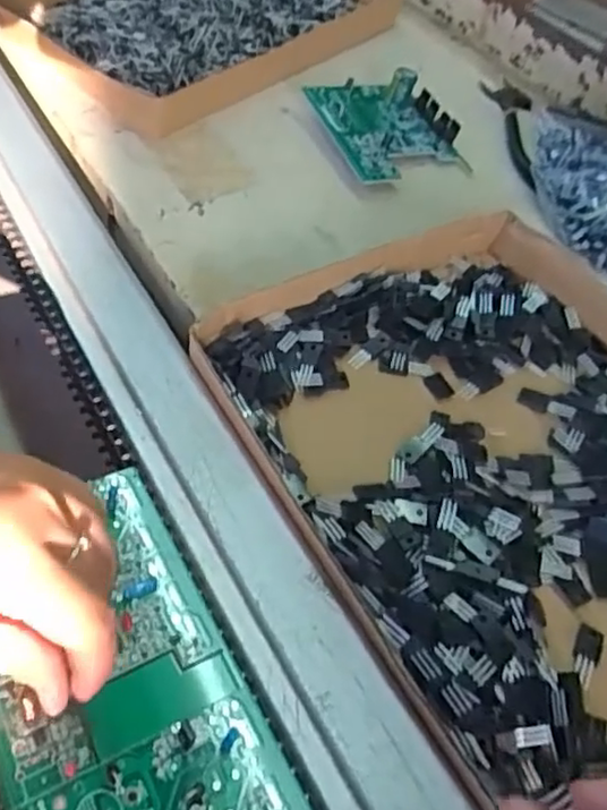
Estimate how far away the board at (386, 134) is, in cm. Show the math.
Endpoints: (333, 145), (457, 121)
True size: about 9.4 cm
Size in pixels = sqrt((457 - 333)^2 + (145 - 121)^2) = 126 px
Focal length: about 710 px
Depth = focal length * true size / size in pixels = 710 * 9.4 / 126 = 53.0 cm
